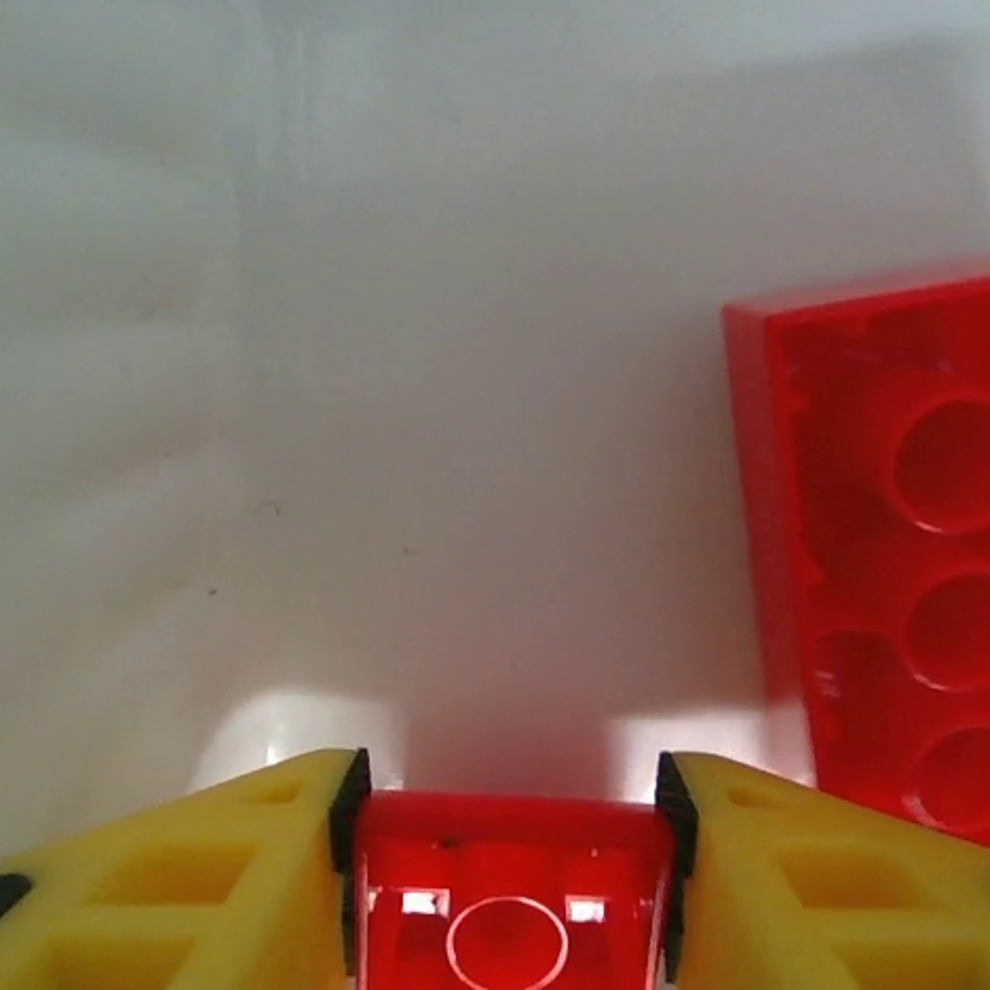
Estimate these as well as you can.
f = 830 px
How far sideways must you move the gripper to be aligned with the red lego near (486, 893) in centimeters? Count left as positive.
0.3
